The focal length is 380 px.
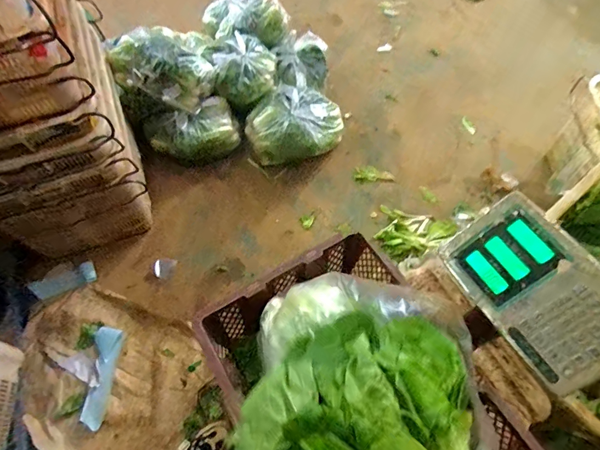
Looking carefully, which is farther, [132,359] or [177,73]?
[177,73]

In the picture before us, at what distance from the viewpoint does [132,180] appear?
120.8 cm

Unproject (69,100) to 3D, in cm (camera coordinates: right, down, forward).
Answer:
(-54.3, -29.5, 90.5)

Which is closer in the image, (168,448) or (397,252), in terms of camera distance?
(168,448)

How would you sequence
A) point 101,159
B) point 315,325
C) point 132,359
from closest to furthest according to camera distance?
point 315,325 < point 101,159 < point 132,359

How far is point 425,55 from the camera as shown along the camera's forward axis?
193.7cm

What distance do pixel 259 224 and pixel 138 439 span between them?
31.59 inches

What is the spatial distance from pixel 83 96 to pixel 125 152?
0.214 metres

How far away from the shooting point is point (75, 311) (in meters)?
1.293

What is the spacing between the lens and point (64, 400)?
1.174 m

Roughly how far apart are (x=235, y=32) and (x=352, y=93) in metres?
0.611

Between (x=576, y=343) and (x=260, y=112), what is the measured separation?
1315 millimetres

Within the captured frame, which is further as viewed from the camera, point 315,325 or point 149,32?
point 149,32

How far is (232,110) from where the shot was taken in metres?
1.580

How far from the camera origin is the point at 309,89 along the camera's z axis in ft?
5.179

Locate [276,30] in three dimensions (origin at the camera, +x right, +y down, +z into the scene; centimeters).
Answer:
(-10.3, -84.1, 165.9)

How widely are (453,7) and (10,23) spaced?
2161 millimetres

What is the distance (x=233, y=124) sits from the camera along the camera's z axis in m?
1.592

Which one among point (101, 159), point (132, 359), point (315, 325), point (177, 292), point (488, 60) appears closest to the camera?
point (315, 325)

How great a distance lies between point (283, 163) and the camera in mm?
1538

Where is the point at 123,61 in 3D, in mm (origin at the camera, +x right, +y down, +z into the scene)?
(-636, -590, 1382)

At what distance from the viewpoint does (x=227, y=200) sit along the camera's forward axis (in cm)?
155.3

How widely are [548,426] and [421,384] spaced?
1031 mm
